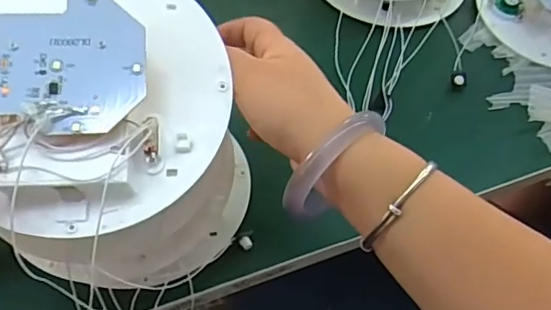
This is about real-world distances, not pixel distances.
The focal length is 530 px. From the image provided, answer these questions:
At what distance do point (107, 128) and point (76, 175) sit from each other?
0.026 meters

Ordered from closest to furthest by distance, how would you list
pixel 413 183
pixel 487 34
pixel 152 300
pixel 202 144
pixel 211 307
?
1. pixel 413 183
2. pixel 202 144
3. pixel 152 300
4. pixel 487 34
5. pixel 211 307

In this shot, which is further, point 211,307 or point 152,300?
point 211,307

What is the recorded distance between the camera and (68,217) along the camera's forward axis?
265mm

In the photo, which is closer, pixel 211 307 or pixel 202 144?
pixel 202 144

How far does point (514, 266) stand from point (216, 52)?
7.44 inches

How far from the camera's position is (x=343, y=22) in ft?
1.540

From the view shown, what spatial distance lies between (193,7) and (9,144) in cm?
11.8

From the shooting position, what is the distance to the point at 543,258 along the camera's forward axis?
0.781 ft

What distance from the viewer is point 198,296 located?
354 mm

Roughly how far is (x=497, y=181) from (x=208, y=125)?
241 mm

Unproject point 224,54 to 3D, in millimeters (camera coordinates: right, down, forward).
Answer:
(-26, -53, 297)

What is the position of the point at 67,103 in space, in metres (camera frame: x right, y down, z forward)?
(-0.093, -0.022, 0.257)

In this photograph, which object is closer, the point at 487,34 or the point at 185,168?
the point at 185,168

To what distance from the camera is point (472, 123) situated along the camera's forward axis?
432 millimetres

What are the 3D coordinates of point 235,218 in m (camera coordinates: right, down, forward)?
(-0.027, 0.046, 0.379)

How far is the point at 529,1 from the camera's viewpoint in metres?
0.483

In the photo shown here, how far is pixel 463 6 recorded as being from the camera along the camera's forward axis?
0.498 meters

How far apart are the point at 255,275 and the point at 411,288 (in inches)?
4.91

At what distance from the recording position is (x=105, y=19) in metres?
0.270

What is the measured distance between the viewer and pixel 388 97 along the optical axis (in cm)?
43.4

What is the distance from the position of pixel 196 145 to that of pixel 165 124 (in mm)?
19

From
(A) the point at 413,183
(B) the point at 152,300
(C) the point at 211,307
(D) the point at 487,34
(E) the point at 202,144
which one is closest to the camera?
(A) the point at 413,183
